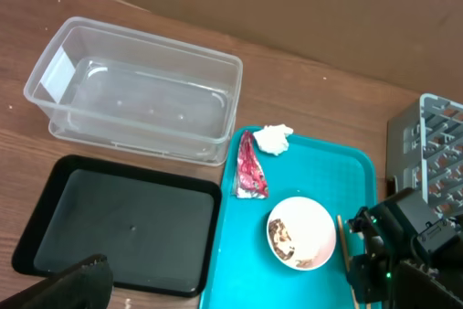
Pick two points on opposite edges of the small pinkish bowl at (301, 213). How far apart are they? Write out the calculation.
True span ≈ 12.2 cm
Edge pixels: (275, 207), (327, 259)
Span in the image = sqrt((327 - 275)^2 + (259 - 207)^2) = 74 px
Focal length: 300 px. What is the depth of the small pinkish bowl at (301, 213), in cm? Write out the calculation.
Distance from the camera = focal length * true span / span in the image = 300 * 12.2 / 74 = 49.5 cm
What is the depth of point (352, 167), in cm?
61.8
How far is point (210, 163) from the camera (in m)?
0.556
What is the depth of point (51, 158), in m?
0.507
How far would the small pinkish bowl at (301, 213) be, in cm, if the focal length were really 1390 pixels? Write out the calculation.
Distance from the camera = focal length * true span / span in the image = 1390 * 12.2 / 74 = 229.2 cm
